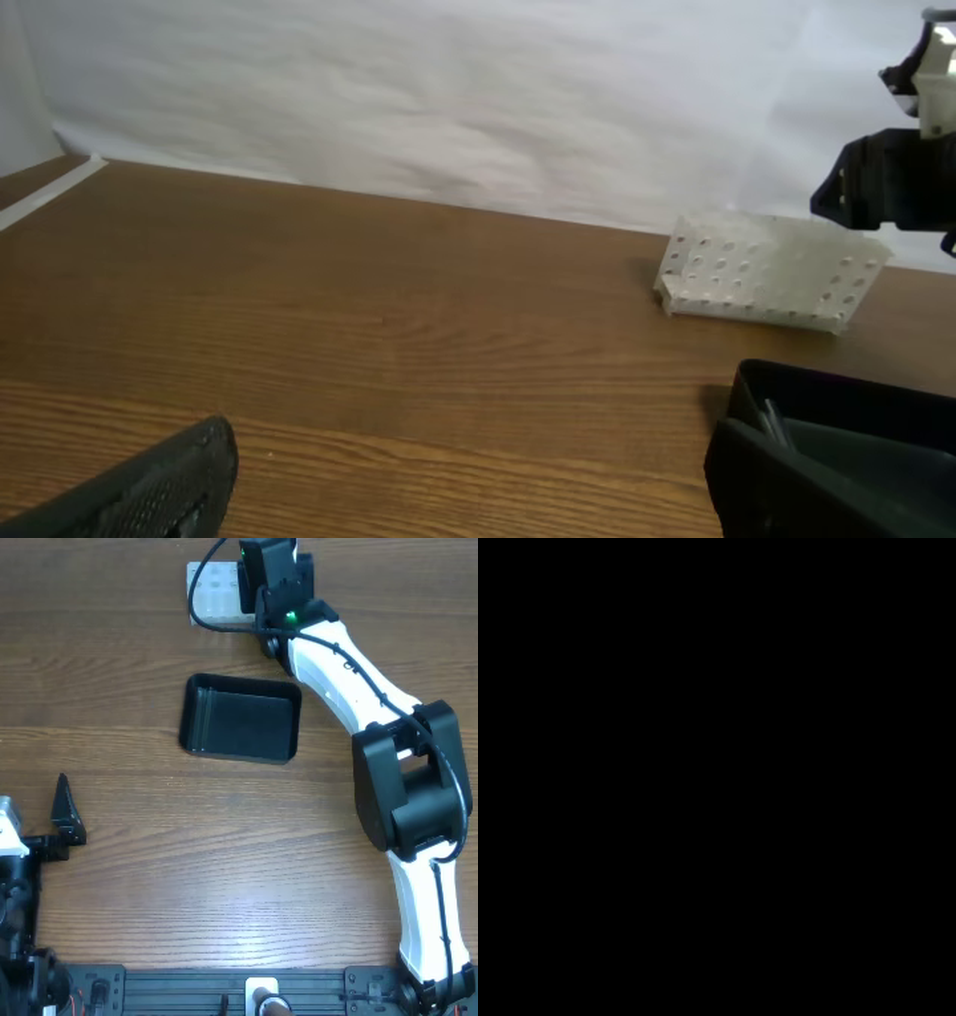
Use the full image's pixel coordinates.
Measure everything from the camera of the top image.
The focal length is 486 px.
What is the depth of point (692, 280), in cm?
46.4
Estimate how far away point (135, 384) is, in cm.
32.5
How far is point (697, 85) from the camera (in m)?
0.547
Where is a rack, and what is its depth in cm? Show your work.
Pixel: (770, 273)
Endpoints: (766, 322), (779, 217)
Size in the image = √((779 − 766)² + (322 − 217)²) = 106 px
Actual size ≈ 10.4 cm
Depth = focal length × actual size / size in the image = 486 × 10.4 / 106 = 47.7 cm
